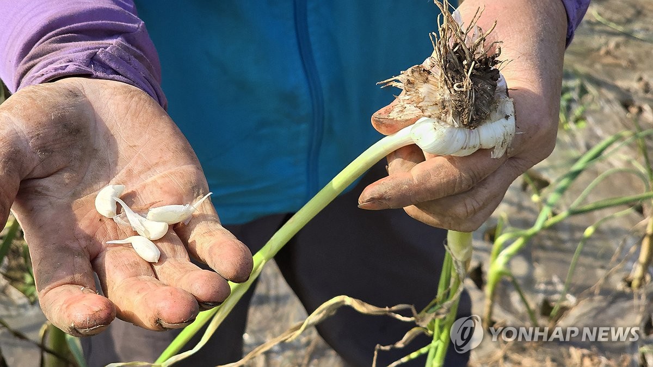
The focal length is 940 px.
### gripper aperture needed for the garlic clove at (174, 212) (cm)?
0.9 cm

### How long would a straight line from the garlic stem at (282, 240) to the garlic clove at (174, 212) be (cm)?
6.5 cm

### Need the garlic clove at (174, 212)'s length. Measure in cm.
3.4 cm

